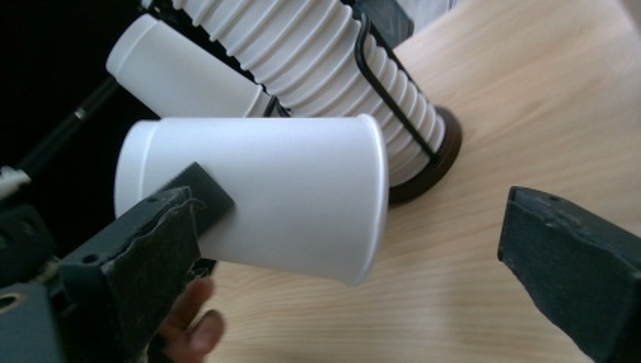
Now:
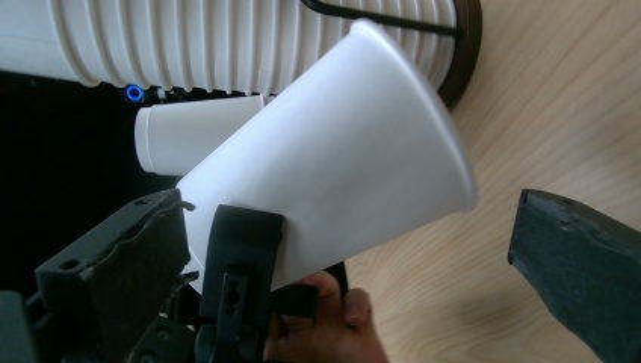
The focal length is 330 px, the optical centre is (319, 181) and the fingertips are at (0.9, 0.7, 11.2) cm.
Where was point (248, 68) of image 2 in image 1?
[277, 66]
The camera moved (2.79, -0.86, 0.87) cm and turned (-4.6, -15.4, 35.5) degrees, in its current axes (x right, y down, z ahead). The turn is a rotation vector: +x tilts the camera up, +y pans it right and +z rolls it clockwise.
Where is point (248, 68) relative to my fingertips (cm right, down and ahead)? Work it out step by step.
Match in image 1: (277, 66)
Lens distortion: small
Without the rotation = (277, 66) rotated by (4.6, 15.4, -35.5) degrees = (293, 60)
Parallax in x = 293 - 248 = 45 px
Pixels from centre = 293 - 319 = -26 px
Depth = (focal length * move right - pixels from centre * move ahead) / parallax = (330 * 2.79 - (-26) * 0.87) / 45 = (920.7 - (-22.62)) / 45 = 943.32 / 45 = 21.0 cm
Right of the camera = (x - centre x) * depth / focal length = (248 - 319) * 21.0 / 330 = -4.5 cm
Down from the camera = (y - centre y) * depth / focal length = (68 - 181) * 21.0 / 330 = -7.2 cm
From the fingertips = (right, down, depth) - fingertips = (-4.5, -7.2, 21.0) - (0.9, 0.7, 11.2) = (-5.4, -7.9, 9.8) cm
Would closing now pinch that exact spot? no
